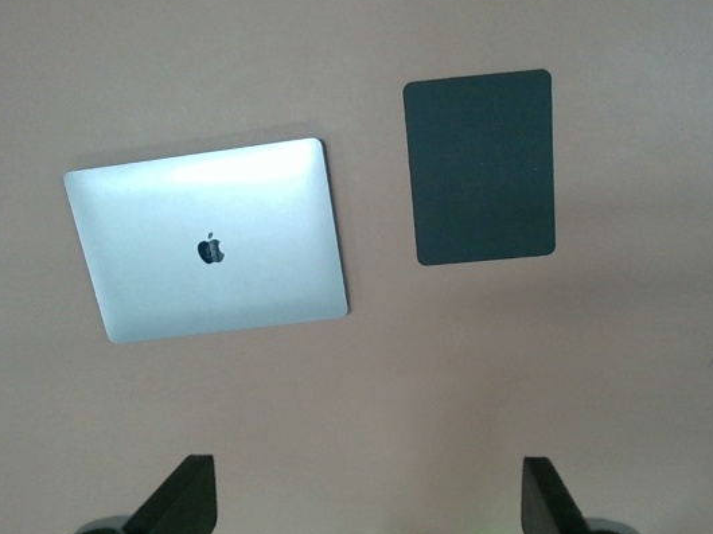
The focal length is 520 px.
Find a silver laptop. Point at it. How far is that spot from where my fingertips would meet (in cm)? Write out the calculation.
Where the fingertips would meet: pixel (368, 484), depth ~ 16.4 cm
Silver laptop: pixel (215, 241), depth ~ 61.3 cm
Ahead = object depth - fingertip depth = 61.3 - 16.4 = 44.9 cm
Right of the fingertips ~ -20.8 cm
Down from the fingertips ~ -11.6 cm
Straight-line distance = sqrt(ahead**2 + right**2 + down**2) = sqrt(44.9**2 + (-20.8)**2 + (-11.6)**2) = 50.8 cm
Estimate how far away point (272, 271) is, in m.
0.621
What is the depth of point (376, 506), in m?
0.708
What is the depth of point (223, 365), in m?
0.660
